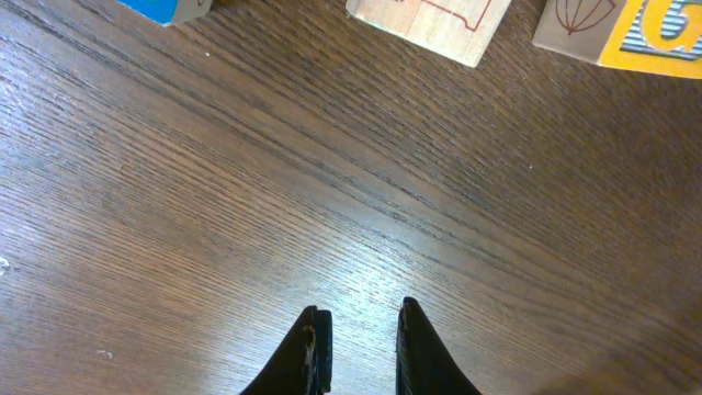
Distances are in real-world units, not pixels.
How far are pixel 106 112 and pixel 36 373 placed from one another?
0.149m

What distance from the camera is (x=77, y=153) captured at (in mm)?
115

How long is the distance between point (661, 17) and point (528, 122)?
0.046m

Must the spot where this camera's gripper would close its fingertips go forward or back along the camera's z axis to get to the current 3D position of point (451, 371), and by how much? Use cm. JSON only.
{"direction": "back", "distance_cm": 3.2}

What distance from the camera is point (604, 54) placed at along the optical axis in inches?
3.25

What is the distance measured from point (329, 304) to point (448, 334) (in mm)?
65

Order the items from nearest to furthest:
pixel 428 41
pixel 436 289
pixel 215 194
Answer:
pixel 428 41 < pixel 215 194 < pixel 436 289

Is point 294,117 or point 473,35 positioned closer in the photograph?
point 473,35

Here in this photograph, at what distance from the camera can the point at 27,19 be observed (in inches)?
3.75

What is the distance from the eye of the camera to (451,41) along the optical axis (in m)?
0.078

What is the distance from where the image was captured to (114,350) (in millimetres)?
167

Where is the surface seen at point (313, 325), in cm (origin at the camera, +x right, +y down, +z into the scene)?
(-0.9, 2.9, 8.1)

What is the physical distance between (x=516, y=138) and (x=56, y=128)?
151 millimetres

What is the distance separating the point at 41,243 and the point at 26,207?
0.016 m

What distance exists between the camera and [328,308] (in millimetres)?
163

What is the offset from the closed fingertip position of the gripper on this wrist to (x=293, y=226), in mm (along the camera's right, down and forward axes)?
(-22, -23, 42)

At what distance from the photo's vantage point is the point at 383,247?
0.146 m

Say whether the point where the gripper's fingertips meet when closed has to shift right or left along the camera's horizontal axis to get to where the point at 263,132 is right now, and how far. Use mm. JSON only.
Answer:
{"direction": "left", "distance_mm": 28}

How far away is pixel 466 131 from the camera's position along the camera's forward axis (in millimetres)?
123

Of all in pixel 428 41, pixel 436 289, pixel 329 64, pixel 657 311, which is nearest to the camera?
pixel 428 41

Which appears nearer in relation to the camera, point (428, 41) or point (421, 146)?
point (428, 41)

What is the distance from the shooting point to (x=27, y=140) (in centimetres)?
11.2

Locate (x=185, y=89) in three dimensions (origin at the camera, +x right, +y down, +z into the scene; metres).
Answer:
(-0.051, -0.033, 0.108)

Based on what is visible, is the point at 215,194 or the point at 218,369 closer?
the point at 215,194

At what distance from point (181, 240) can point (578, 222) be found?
6.33 inches

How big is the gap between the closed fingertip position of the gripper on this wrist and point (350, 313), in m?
0.073

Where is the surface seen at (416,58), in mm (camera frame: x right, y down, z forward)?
(19, -43, 108)
